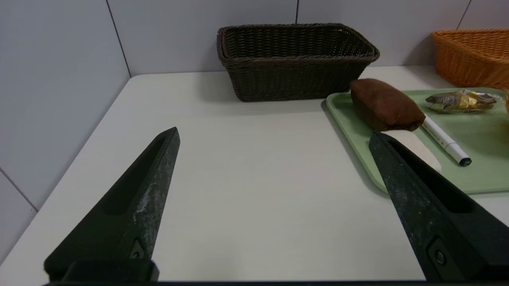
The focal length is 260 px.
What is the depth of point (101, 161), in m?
0.387
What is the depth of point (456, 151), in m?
0.374
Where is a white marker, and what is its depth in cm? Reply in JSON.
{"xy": [447, 143], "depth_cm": 38.8}
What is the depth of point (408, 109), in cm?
38.8
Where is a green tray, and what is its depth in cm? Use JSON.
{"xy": [478, 130], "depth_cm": 43.8}
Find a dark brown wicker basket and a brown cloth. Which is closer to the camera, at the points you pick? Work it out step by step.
Dark brown wicker basket: pixel (296, 60), depth ≈ 43.2 cm
Brown cloth: pixel (389, 111), depth ≈ 38.9 cm
Depths: 38.9 < 43.2
Answer: brown cloth
